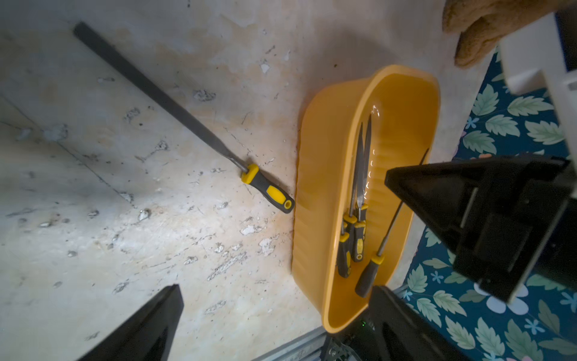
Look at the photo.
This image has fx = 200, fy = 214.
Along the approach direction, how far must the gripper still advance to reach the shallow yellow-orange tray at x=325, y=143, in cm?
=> 9.5 cm
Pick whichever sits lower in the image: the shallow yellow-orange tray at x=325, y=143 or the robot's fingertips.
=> the robot's fingertips
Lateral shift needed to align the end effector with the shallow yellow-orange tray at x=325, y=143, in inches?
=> 1.4 in right
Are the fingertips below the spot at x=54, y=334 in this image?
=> no
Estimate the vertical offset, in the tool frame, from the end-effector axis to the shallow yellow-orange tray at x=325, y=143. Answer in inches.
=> 1.6 in up
